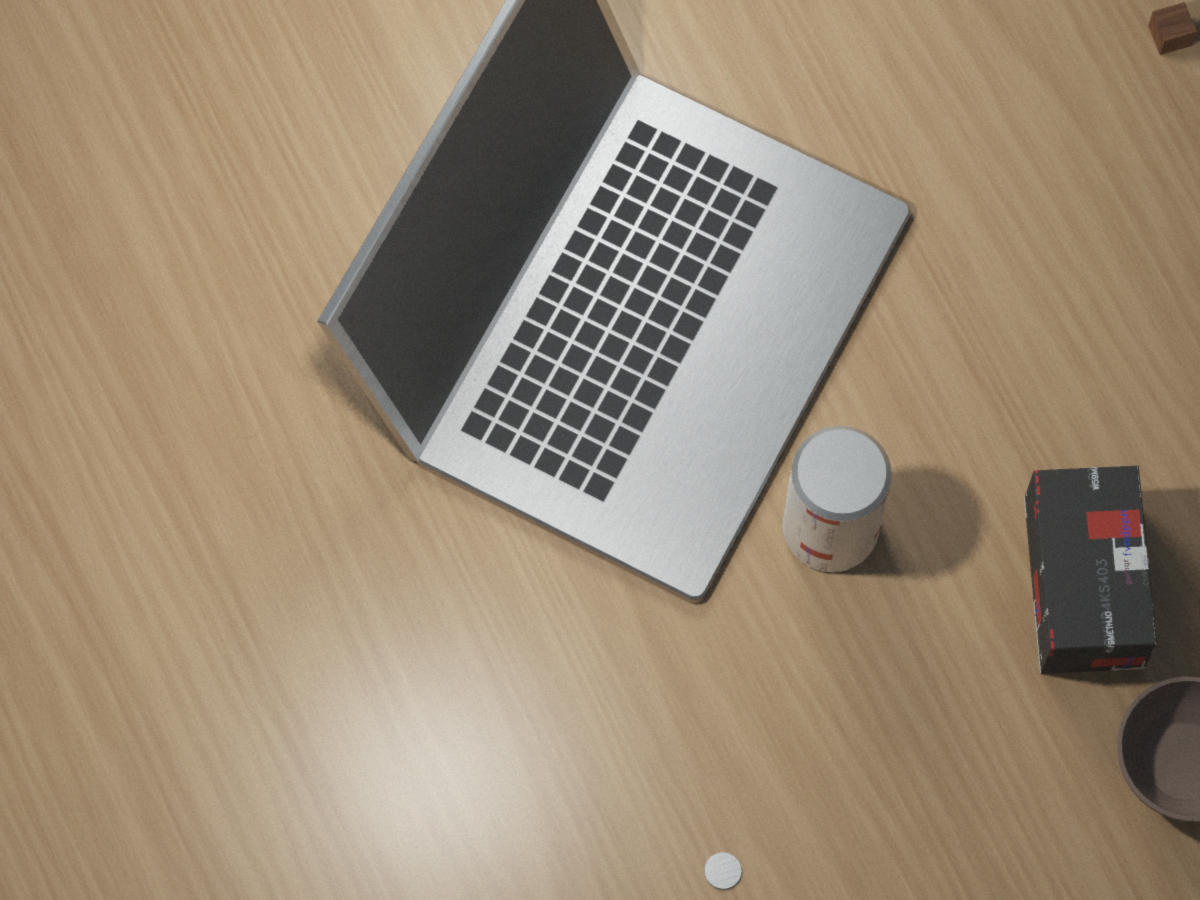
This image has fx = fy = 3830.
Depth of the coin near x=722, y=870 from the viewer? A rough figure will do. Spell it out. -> two hundred fifty-five centimetres
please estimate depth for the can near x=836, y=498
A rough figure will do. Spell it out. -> two hundred fifty centimetres
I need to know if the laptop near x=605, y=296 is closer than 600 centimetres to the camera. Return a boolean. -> true
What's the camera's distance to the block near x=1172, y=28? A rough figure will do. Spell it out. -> two hundred seventy-two centimetres
